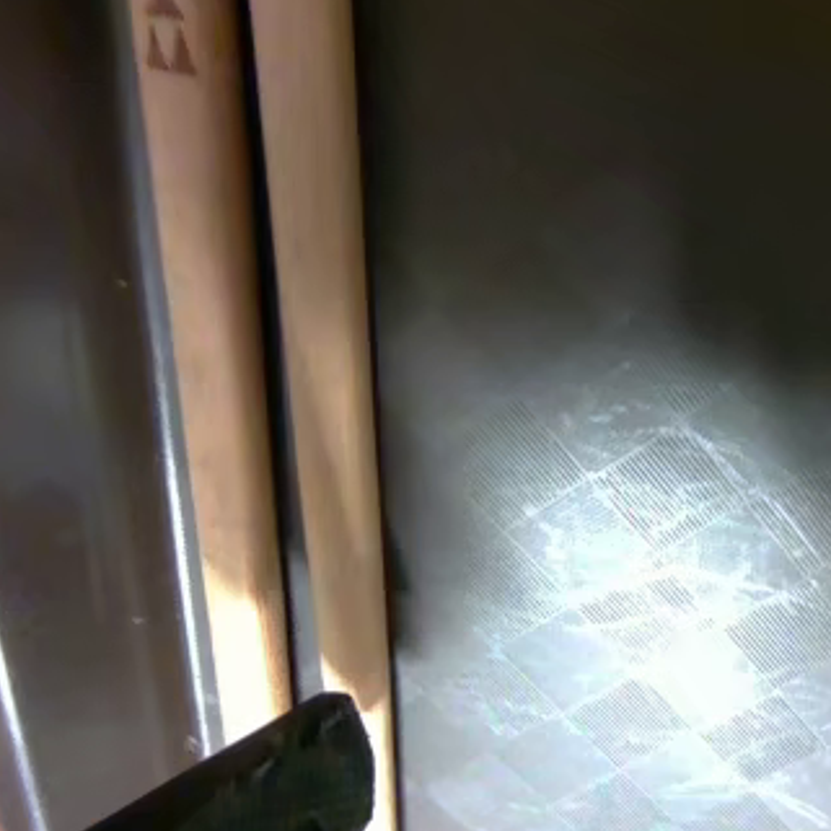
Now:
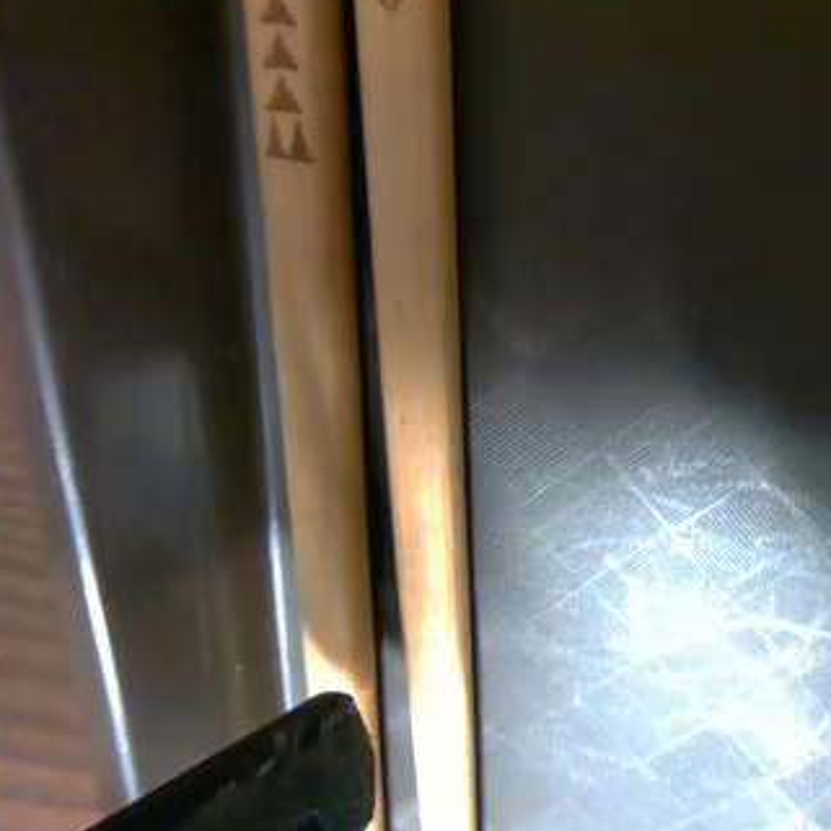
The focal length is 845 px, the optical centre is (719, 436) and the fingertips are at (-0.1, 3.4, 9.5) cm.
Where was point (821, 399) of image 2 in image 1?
[753, 344]
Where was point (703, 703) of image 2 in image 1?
[626, 654]
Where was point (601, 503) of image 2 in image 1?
[518, 448]
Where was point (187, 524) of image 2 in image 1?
[74, 465]
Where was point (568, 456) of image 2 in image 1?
[481, 400]
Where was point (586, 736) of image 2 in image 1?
[506, 689]
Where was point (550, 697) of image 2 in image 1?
[468, 650]
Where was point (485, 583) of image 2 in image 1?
[397, 532]
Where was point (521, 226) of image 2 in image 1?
[431, 156]
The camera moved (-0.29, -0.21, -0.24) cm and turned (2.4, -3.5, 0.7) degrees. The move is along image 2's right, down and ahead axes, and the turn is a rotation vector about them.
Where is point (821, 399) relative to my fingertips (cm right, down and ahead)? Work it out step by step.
Same point in image 1: (753, 344)
Lens distortion: small
Without the rotation = (753, 344) rotated by (-2.4, 3.5, -0.7) degrees = (804, 379)
Parallax in y = 379 - 399 = -20 px
Pixels from centre = 379 - 436 = -57 px
Depth = (focal length · move down - pixels from centre · move ahead) / parallax = (845 · (-0.21) - (-57) · (-0.24)) / (-20) = (-177.45 - 13.68) / (-20) = -191.13 / (-20) = 9.6 cm
Right of the camera = (x - centre x) · depth / focal length = (821 - 719) · 9.6 / 845 = 1.2 cm
Down from the camera = (y - centre y) · depth / focal length = (399 - 436) · 9.6 / 845 = -0.4 cm
Offset = (right, down, depth) - fingertips = (1.2, -0.4, 9.6) - (-0.1, 3.4, 9.5) = (1.3, -3.8, 0.1) cm
Between the fingers? no
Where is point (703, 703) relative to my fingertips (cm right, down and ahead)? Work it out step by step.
Same point in image 1: (626, 654)
Lens distortion: small
Without the rotation = (626, 654) rotated by (-2.4, 3.5, -0.7) degrees = (680, 692)
Parallax in x = 680 - 703 = -23 px
Pixels from centre = 680 - 719 = -39 px
Depth = (focal length · move right - pixels from centre · move ahead) / parallax = (845 · (-0.29) - (-39) · (-0.24)) / (-23) = (-245.05 - 9.36) / (-23) = -254.41 / (-23) = 11.1 cm
Right of the camera = (x - centre x) · depth / focal length = (703 - 719) · 11.1 / 845 = -0.2 cm
Down from the camera = (y - centre y) · depth / focal length = (703 - 436) · 11.1 / 845 = 3.5 cm
Offset = (right, down, depth) - fingertips = (-0.2, 3.5, 11.1) - (-0.1, 3.4, 9.5) = (-0.1, 0.1, 1.6) cm
Between the fingers? maybe
